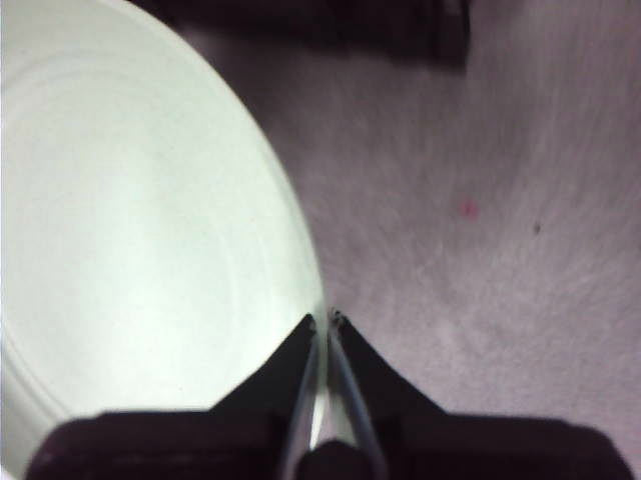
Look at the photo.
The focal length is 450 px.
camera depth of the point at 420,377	275 millimetres
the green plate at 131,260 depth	176 millimetres
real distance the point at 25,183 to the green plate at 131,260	55 millimetres
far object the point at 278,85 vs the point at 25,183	the point at 278,85
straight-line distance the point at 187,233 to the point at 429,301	157 millimetres
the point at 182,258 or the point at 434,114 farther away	the point at 434,114
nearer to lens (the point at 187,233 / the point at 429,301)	the point at 187,233
